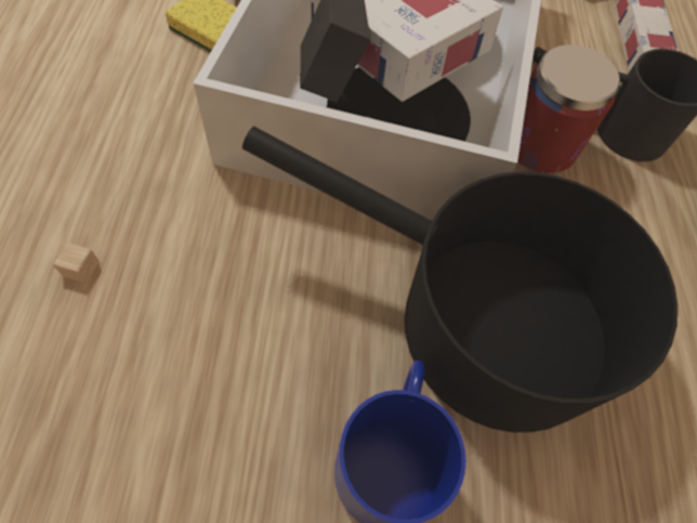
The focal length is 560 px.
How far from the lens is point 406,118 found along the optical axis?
651 mm

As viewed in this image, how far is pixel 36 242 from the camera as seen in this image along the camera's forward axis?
55.4cm

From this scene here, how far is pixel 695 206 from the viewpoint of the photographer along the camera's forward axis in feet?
2.047

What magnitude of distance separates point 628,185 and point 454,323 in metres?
0.277

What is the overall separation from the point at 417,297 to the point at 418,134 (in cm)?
14.5

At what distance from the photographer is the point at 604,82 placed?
1.782 ft

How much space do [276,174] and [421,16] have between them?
0.218 meters

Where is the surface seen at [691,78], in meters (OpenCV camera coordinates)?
(0.381, -0.203, 0.616)

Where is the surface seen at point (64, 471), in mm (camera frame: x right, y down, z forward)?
(-230, 170, 459)

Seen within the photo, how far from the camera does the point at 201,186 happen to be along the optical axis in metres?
0.597

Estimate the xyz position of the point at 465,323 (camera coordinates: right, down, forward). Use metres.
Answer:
(0.112, 0.059, 0.537)

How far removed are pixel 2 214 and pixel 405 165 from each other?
0.410 m

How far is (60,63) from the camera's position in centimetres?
66.9

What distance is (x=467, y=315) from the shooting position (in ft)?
1.773

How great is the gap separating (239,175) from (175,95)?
0.143 metres

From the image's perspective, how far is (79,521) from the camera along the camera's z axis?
0.443 m

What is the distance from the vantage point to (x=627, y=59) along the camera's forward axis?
2.390 feet

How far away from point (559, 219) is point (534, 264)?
0.207ft
